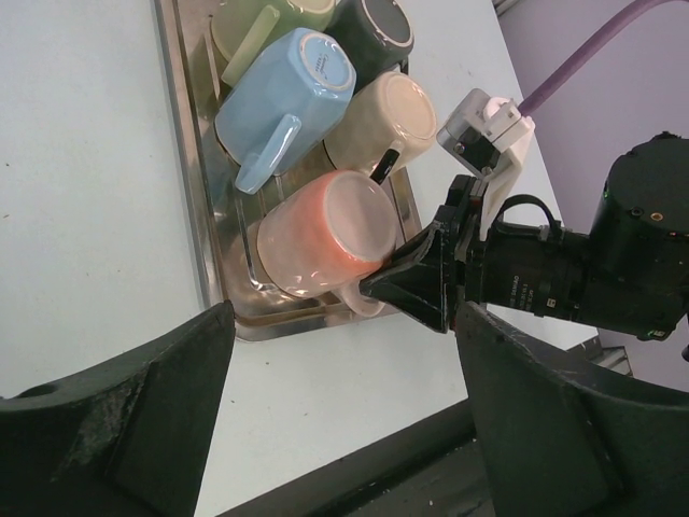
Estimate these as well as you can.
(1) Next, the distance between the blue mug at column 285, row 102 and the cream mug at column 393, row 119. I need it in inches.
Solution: 4.6 inches
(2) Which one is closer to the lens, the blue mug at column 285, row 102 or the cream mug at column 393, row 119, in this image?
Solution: The blue mug
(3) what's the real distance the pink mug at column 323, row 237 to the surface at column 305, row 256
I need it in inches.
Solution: 0.9 inches
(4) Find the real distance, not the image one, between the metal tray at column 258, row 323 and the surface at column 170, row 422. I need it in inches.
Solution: 9.4 inches
